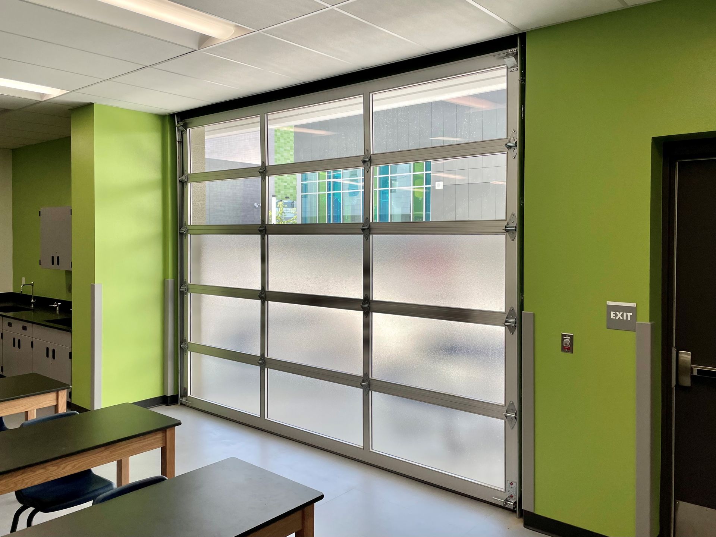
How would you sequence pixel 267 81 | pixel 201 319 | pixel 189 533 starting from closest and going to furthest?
pixel 189 533 < pixel 267 81 < pixel 201 319

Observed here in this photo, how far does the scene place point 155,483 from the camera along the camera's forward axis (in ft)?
7.84

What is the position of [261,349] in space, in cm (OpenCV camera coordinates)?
(-90, 76, 507)

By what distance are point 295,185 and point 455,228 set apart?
1.67 m

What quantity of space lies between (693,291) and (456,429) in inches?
68.5

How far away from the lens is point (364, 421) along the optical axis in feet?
14.1

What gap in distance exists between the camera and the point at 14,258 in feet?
25.7

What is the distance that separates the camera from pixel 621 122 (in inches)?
118

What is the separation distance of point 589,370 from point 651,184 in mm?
1087

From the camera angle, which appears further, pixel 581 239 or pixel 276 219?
pixel 276 219

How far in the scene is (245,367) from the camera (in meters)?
5.27

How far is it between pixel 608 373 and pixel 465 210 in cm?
138

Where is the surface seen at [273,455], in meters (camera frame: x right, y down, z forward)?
(-0.69, 1.53, 4.45)

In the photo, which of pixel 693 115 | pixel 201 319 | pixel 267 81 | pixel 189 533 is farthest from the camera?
pixel 201 319

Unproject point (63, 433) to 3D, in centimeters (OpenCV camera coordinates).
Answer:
(-152, 85, 281)

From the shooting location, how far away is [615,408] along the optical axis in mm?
3051

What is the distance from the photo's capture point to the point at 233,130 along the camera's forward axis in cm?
533

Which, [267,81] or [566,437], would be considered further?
[267,81]

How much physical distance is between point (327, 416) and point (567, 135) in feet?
9.45

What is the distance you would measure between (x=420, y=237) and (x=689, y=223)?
169cm

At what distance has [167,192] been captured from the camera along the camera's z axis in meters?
5.77

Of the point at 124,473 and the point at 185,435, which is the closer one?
the point at 124,473

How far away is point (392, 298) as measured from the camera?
417 cm
